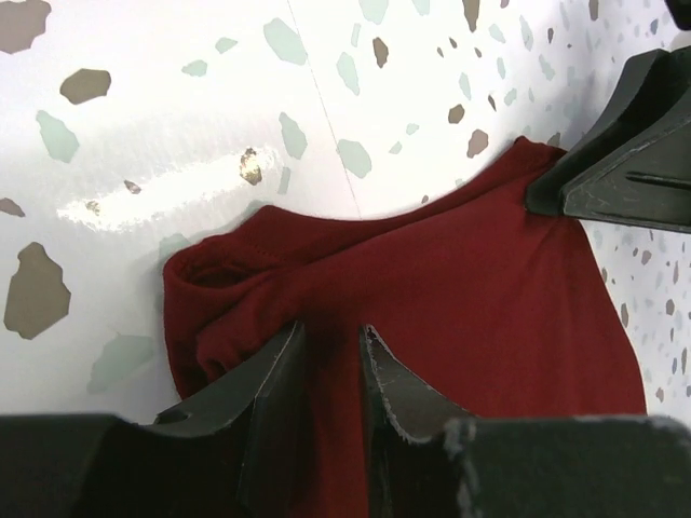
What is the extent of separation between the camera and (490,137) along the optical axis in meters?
0.227

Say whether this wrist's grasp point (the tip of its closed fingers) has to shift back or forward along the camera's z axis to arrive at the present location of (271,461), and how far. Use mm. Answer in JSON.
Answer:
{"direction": "back", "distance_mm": 59}

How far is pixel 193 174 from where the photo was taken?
0.136 metres

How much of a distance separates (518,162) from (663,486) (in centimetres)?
22.5

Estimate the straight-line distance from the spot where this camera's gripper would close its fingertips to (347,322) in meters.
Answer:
0.016

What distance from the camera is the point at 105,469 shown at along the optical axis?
0.115ft

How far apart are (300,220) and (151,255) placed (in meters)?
0.052

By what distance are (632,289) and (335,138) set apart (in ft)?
0.972

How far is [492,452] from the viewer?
0.032 m

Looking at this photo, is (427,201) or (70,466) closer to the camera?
(70,466)

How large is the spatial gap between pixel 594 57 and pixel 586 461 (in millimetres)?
344

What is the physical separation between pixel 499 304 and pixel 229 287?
139 millimetres

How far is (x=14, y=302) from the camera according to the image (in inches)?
4.32

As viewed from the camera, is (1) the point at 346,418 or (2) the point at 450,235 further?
(2) the point at 450,235

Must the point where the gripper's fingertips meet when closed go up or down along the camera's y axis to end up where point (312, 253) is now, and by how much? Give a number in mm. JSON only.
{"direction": "up", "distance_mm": 28}

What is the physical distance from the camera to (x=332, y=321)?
16.0cm

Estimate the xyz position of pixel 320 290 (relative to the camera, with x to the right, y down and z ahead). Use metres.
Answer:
(-0.012, 0.010, 0.155)

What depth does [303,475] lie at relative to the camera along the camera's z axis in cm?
15.2

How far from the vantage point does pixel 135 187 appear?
126mm

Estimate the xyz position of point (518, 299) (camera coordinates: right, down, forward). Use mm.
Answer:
(89, 20, 224)

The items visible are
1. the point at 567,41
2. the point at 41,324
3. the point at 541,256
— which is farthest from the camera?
the point at 567,41

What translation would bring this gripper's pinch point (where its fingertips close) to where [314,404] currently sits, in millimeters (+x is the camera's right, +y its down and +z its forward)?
(-6, 28, 7)

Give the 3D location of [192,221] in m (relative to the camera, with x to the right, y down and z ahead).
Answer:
(-0.052, -0.013, 0.136)

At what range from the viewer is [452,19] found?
20.8 cm

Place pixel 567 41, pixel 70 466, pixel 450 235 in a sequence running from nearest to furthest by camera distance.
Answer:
pixel 70 466, pixel 450 235, pixel 567 41

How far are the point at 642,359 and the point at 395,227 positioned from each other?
29.6 centimetres
